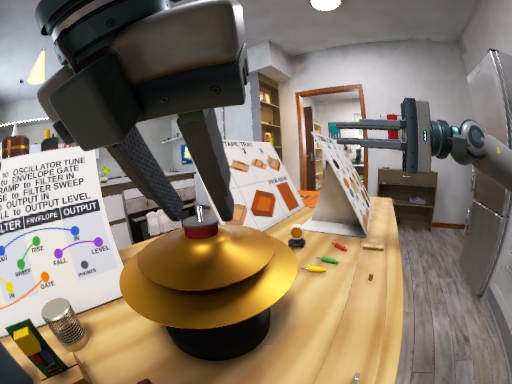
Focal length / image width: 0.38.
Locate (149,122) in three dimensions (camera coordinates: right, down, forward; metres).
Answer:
(-3.111, -2.030, 4.860)

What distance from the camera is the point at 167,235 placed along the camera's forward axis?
8.98 inches

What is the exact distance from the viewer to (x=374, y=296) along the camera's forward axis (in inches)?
8.64

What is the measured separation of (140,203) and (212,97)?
135.0cm

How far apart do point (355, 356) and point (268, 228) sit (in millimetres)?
431

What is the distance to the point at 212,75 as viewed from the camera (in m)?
0.066

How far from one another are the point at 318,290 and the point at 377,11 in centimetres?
297.5

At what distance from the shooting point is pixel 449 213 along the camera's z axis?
1.870 meters

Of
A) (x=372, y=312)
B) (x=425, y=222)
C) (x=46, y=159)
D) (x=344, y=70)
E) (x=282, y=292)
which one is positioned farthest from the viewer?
(x=344, y=70)

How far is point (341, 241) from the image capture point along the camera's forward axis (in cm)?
43.0

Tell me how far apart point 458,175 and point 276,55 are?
3369 mm

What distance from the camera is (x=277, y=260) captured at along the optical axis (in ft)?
0.631

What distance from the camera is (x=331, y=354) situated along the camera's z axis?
0.144 m

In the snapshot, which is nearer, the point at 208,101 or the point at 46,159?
the point at 208,101

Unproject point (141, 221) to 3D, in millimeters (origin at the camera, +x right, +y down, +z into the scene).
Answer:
(-795, 205, 1183)

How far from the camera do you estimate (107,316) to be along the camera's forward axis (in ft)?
0.615

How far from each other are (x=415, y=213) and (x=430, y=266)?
1.245m

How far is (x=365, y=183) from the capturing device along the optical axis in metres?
2.662

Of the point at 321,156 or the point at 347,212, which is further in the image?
the point at 321,156

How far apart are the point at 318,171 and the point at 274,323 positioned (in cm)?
595.9

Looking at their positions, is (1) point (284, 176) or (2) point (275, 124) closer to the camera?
(1) point (284, 176)

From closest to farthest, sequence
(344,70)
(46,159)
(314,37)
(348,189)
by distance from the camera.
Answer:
(46,159), (348,189), (314,37), (344,70)

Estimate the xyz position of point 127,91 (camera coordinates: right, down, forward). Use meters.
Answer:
(-0.055, -0.043, 0.063)
